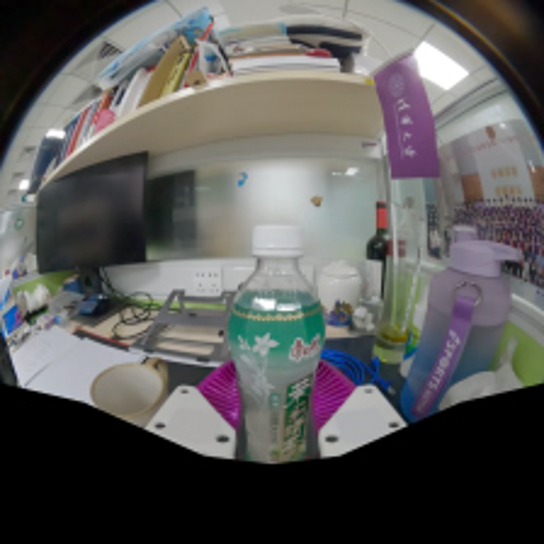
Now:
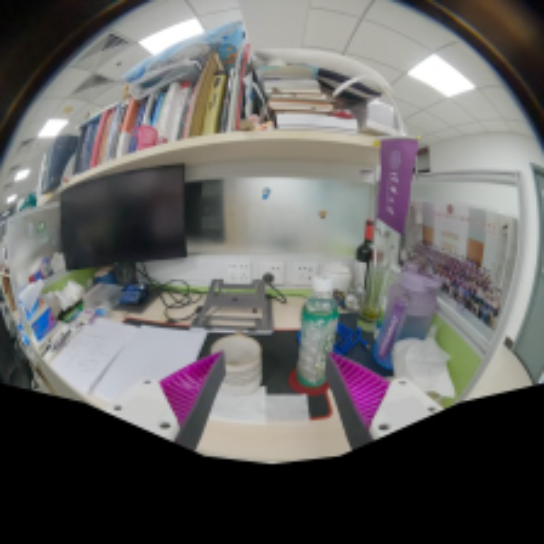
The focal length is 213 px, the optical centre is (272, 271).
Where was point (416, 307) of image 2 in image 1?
[487, 306]
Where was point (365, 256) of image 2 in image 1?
[380, 252]
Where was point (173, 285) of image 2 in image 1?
[137, 298]
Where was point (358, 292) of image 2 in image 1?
[372, 304]
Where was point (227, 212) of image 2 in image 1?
[195, 206]
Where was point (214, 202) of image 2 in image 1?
[182, 195]
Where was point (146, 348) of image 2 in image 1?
[76, 363]
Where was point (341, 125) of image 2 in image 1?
[315, 62]
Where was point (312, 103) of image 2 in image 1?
[280, 54]
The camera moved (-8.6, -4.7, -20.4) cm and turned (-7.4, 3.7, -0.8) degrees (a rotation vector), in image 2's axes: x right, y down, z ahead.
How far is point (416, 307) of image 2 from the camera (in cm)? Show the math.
Same point in image 1: (487, 306)
Lens distortion: too large to triangulate
Depth by eye ~ 31.8 cm
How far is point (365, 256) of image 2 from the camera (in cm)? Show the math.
Same point in image 1: (380, 252)
Lens distortion: too large to triangulate
Depth by eye ~ 63.2 cm
